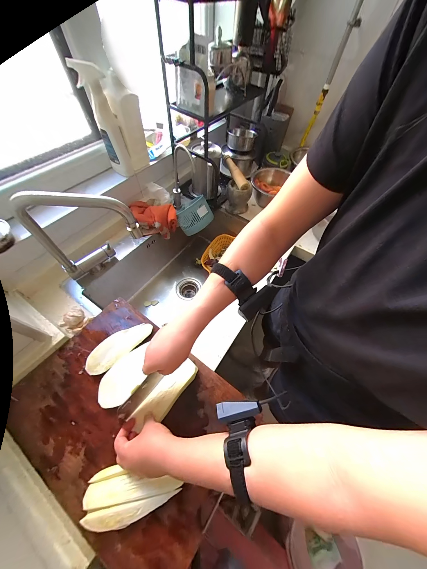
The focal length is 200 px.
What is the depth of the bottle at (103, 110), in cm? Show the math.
Edges: (79, 60), (132, 175)
Real span: about 36.7 cm
Apparent span = sqrt((132 - 79)^2 + (175 - 60)^2) = 127 px
Depth = focal length * real span / apparent span = 200 * 36.7 / 127 = 57.8 cm
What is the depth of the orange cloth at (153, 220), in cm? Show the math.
Edges: (134, 217), (177, 217)
Real span: about 16.7 cm
Apparent span = 177 - 134 = 43 px
Depth = focal length * real span / apparent span = 200 * 16.7 / 43 = 77.7 cm
